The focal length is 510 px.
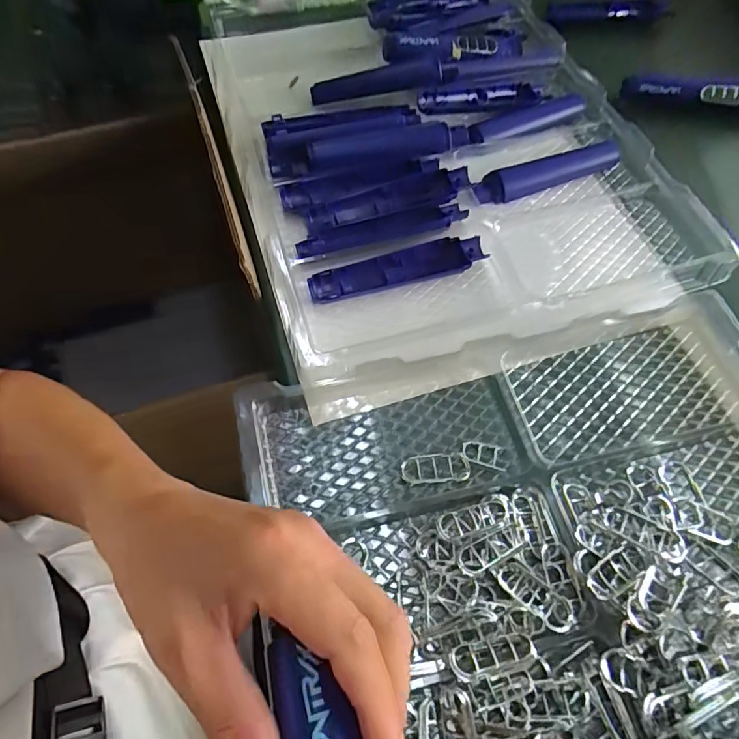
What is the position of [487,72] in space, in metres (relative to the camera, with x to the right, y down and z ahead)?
(0.139, -0.351, 0.597)

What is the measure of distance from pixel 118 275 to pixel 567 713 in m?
0.84

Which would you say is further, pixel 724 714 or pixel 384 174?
pixel 384 174

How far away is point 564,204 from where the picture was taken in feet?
1.75

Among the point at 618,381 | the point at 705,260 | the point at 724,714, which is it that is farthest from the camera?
the point at 705,260

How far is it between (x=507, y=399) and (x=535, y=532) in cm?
10.8

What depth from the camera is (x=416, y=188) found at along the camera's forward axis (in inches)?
20.16

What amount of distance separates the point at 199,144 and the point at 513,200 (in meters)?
0.38

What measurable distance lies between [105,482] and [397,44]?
55.5 centimetres

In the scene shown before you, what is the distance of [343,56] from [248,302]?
429 millimetres

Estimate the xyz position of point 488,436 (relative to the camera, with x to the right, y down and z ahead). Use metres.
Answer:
(0.096, 0.054, 0.411)

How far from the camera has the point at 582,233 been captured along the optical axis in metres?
0.51

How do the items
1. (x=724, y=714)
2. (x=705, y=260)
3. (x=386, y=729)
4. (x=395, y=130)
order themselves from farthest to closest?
(x=395, y=130) → (x=705, y=260) → (x=724, y=714) → (x=386, y=729)

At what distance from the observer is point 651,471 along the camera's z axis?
400 millimetres

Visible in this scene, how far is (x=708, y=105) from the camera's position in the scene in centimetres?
61.2

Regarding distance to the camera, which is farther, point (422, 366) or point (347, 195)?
point (347, 195)

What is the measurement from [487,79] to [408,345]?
379mm

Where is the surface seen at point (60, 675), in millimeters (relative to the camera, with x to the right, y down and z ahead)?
(-174, 172, 287)

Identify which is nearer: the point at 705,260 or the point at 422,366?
the point at 422,366

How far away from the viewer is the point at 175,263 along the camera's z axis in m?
0.84

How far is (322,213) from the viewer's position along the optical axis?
0.50 meters

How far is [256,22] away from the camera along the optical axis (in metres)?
0.67

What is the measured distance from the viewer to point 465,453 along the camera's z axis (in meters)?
0.40
